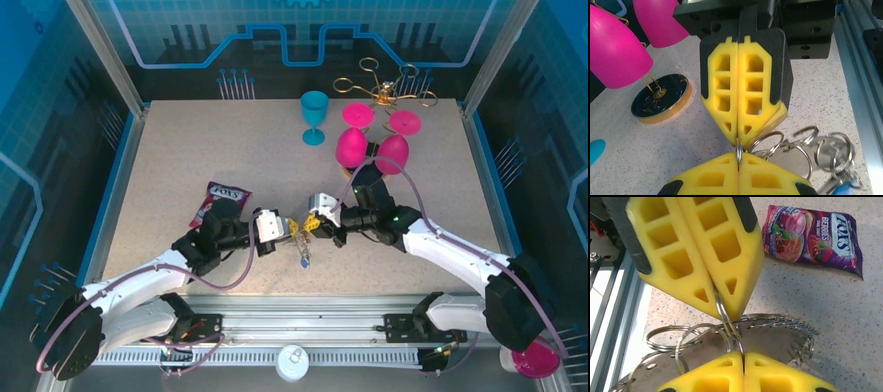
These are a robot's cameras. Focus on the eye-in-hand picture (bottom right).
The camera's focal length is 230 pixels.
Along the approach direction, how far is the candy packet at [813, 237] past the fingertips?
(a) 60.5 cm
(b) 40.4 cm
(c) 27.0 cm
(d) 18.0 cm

c

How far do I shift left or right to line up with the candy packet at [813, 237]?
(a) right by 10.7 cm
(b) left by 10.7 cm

a

